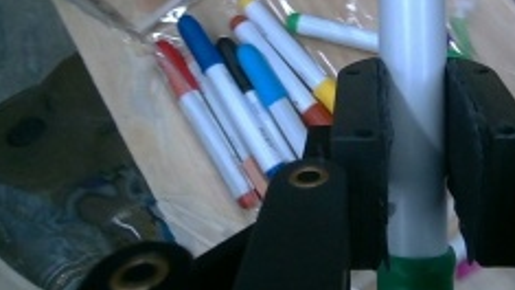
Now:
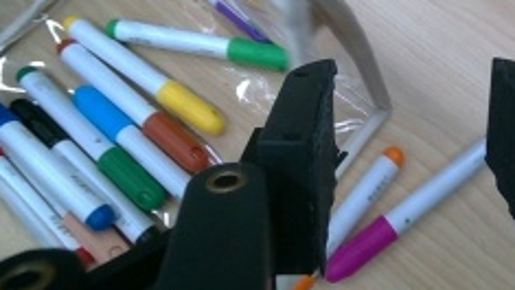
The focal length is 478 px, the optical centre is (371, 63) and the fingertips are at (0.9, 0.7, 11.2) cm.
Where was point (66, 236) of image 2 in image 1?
[241, 176]
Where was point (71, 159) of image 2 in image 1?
[258, 109]
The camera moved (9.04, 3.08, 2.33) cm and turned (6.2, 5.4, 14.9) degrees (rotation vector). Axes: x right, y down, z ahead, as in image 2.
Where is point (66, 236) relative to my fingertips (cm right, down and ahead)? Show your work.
Same point in image 1: (241, 176)
Lens distortion: small
Corrected for the turn = (241, 176) rotated by (-6.2, -5.4, -14.9) degrees = (229, 274)
Parallax in x = 229 − 66 = 163 px
Pixels from centre = 229 − 371 = -142 px
Depth = (focal length × move right − pixels from centre × move ahead) / parallax = (478 × 9.04 − (-142) × 2.33) / 163 = (4321.12 − (-330.86)) / 163 = 4651.98 / 163 = 28.5 cm
Right of the camera ≈ -18.4 cm
Down from the camera ≈ 10.4 cm
From the fingertips = (right, down, depth) − fingertips = (-18.4, 10.4, 28.5) − (0.9, 0.7, 11.2) = (-19.3, 9.7, 17.3) cm
Would the fingertips close on that exact spot? no
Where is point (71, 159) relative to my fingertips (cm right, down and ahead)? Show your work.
Same point in image 1: (258, 109)
Lens distortion: small
Corrected for the turn = (258, 109) rotated by (-6.2, -5.4, -14.9) degrees = (230, 198)
Parallax in x = 230 − 71 = 159 px
Pixels from centre = 230 − 371 = -141 px
Depth = (focal length × move right − pixels from centre × move ahead) / parallax = (478 × 9.04 − (-141) × 2.33) / 159 = (4321.12 − (-328.53)) / 159 = 4649.65 / 159 = 29.2 cm
Right of the camera ≈ -18.5 cm
Down from the camera ≈ 5.9 cm
From the fingertips = (right, down, depth) − fingertips = (-18.5, 5.9, 29.2) − (0.9, 0.7, 11.2) = (-19.4, 5.2, 18.0) cm
Would the fingertips close on that exact spot? no
